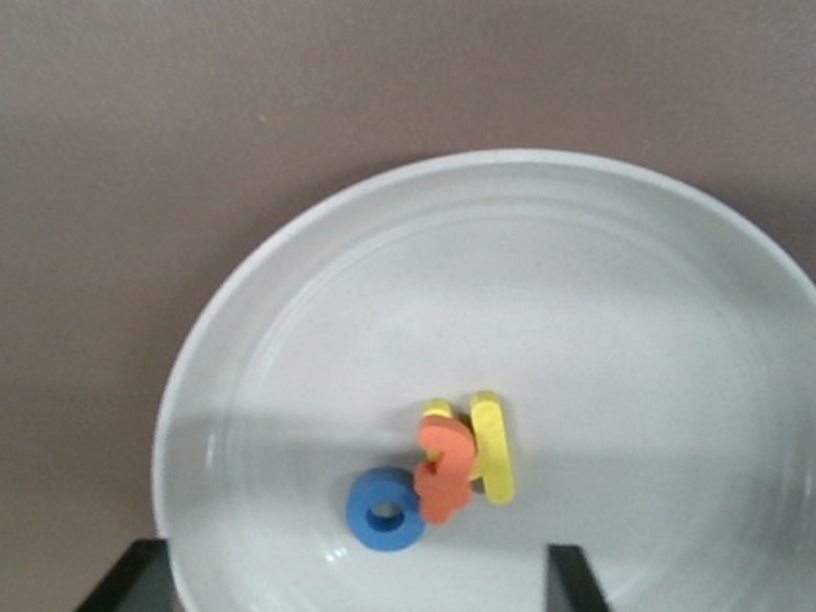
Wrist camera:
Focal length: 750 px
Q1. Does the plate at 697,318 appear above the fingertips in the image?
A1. yes

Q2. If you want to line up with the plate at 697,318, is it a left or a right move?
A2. right

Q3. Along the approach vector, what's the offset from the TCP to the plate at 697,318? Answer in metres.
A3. 0.050 metres

